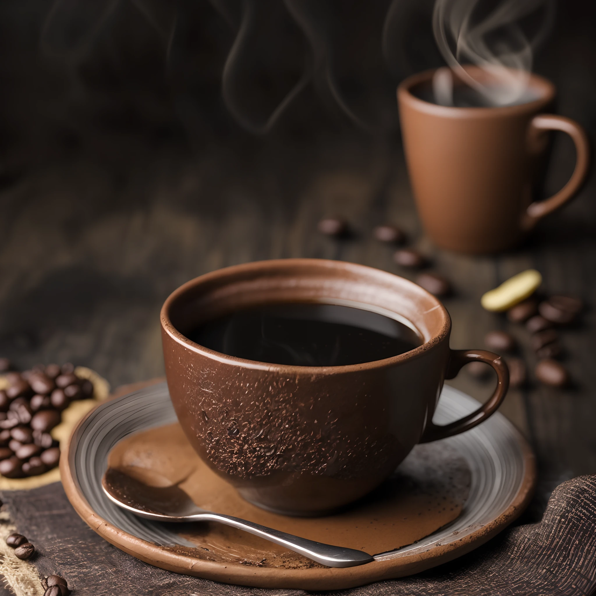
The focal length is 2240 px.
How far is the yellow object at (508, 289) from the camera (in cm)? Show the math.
Edge pixels: (484, 307), (540, 274)
Actual size across the line of sight ~ 3.1 cm
Size in pixels = sqrt((540 - 484)**2 + (307 - 274)**2) = 65 px
Distance from the camera = focal length * actual size / size in pixels = 2240 * 3.1 / 65 = 106.8 cm
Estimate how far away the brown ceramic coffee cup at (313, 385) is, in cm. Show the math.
Edge pixels: (167, 381), (508, 381)
Actual size across the line of sight ~ 13.5 cm
Size in pixels = 508 - 167 = 341 px
Distance from the camera = focal length * actual size / size in pixels = 2240 * 13.5 / 341 = 88.7 cm
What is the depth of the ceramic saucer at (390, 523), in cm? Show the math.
Edge pixels: (60, 461), (525, 505)
Actual size across the line of sight ~ 18.8 cm
Size in pixels = sqrt((525 - 60)**2 + (505 - 461)**2) = 467 px
Distance from the camera = focal length * actual size / size in pixels = 2240 * 18.8 / 467 = 90.2 cm
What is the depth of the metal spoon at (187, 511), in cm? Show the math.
Edge pixels: (104, 474), (355, 565)
Actual size across the line of sight ~ 10.6 cm
Size in pixels = sqrt((355 - 104)**2 + (565 - 474)**2) = 267 px
Distance from the camera = focal length * actual size / size in pixels = 2240 * 10.6 / 267 = 88.9 cm
